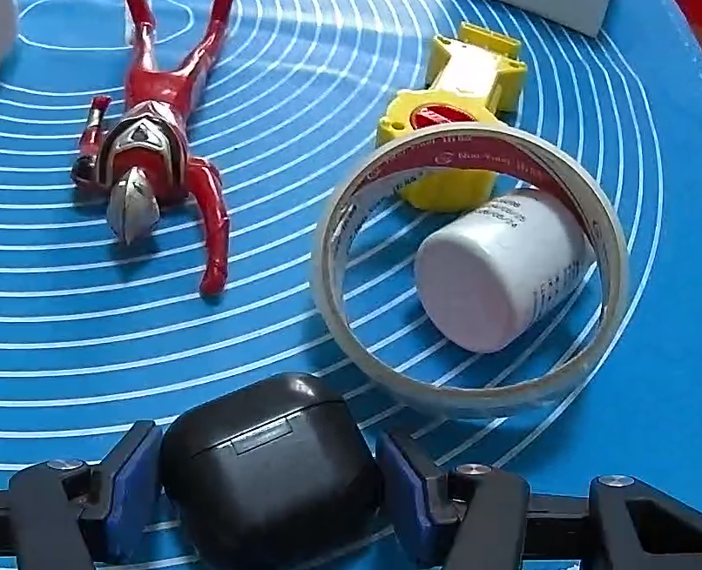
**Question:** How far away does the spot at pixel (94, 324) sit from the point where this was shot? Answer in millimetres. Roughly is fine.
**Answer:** 180mm

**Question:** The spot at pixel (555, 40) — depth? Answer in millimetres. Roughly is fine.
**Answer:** 319mm

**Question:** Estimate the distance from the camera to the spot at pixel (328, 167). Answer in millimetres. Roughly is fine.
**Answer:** 233mm

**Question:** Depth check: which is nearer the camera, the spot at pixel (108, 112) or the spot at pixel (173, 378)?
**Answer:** the spot at pixel (173, 378)

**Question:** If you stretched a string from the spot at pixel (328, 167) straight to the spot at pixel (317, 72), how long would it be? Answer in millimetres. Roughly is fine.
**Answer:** 62mm

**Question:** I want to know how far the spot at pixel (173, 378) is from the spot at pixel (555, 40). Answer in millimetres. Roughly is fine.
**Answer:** 266mm

